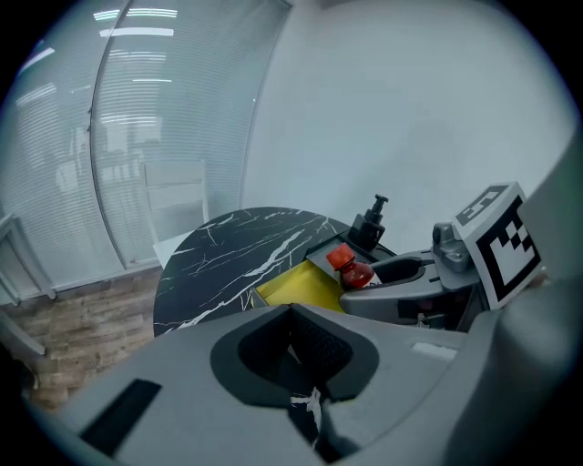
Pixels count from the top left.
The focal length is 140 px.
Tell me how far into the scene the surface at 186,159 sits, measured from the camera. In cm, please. 71.5cm
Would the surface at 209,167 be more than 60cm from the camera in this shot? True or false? true
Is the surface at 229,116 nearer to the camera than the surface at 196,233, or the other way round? the surface at 196,233
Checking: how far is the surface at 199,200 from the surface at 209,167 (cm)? 28.7cm
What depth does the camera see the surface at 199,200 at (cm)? 76.0cm
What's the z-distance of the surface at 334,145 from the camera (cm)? 72.2cm
